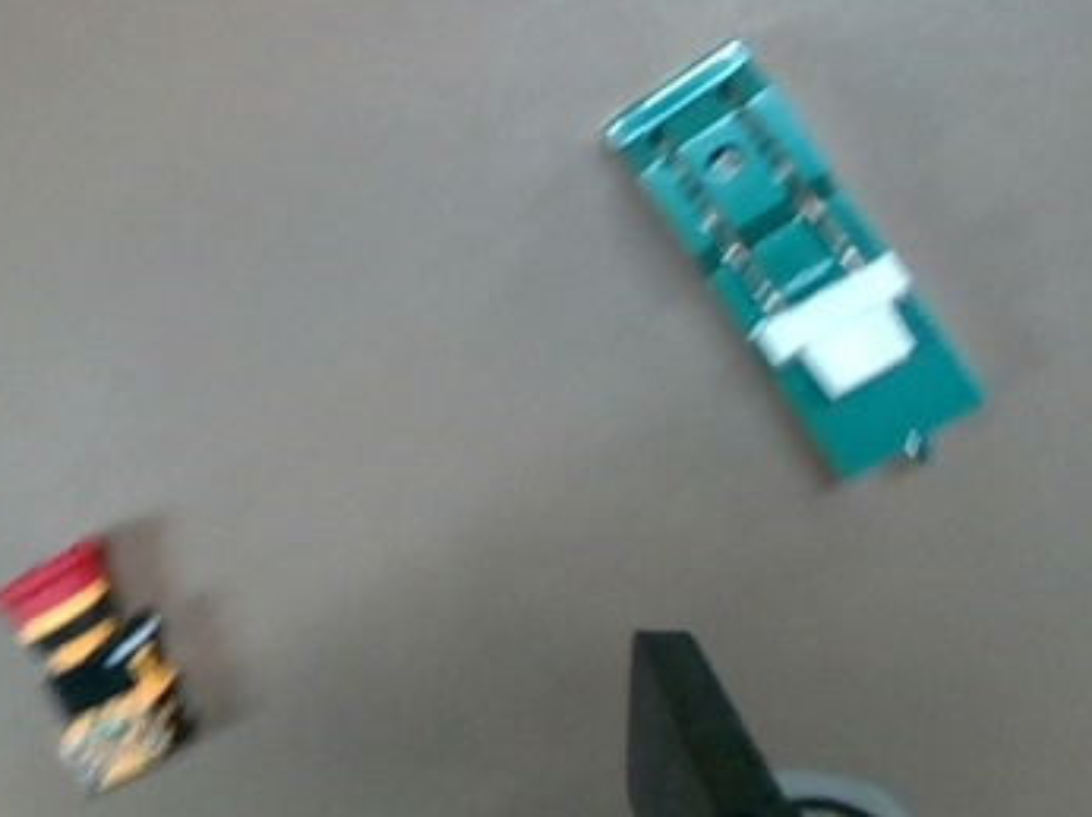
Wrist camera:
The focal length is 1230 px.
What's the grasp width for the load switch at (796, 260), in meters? 0.044 m.
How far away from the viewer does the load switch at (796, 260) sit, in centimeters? 32.8 cm.
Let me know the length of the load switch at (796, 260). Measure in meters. 0.122 m.
